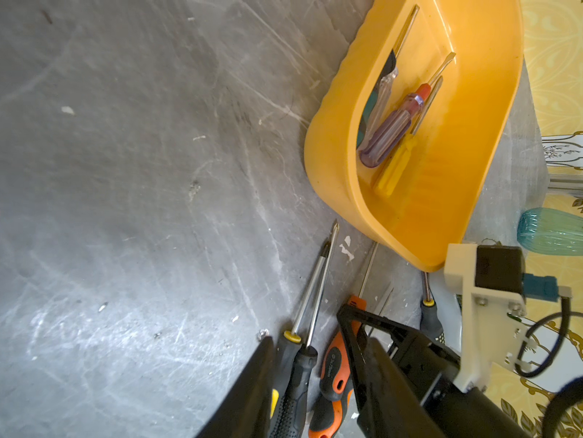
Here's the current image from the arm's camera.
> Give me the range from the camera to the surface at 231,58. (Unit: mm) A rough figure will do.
About 149 mm from the camera.
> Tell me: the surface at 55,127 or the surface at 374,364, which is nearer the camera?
The surface at 374,364, I think.
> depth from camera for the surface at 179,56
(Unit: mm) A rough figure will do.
About 136 mm from the camera.
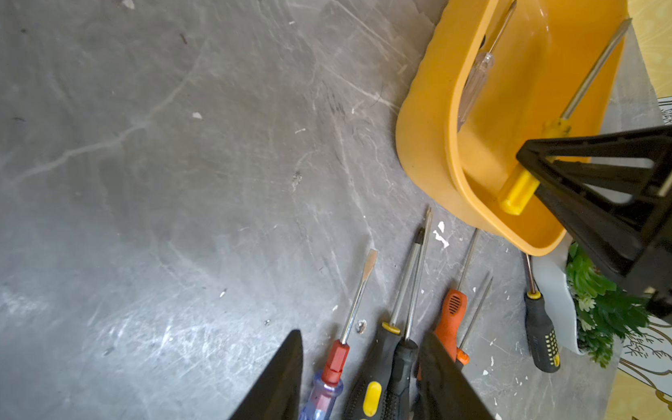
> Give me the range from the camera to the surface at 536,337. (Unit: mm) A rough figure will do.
About 307 mm from the camera.
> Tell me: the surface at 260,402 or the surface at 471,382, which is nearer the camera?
The surface at 260,402, I think.
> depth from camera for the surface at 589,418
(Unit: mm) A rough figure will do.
About 459 mm from the camera.
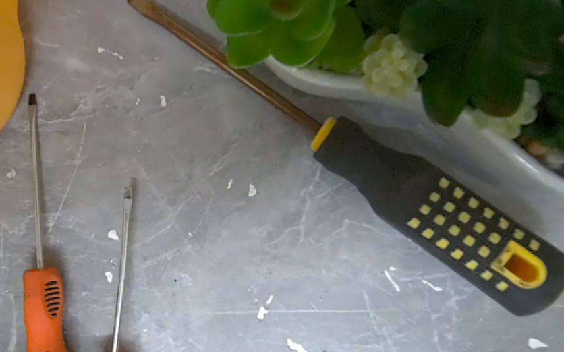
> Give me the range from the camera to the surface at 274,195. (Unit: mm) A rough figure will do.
About 200 mm from the camera.
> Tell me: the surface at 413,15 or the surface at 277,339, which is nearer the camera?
The surface at 413,15, I think.
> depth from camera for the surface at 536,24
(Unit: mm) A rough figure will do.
About 123 mm from the camera.
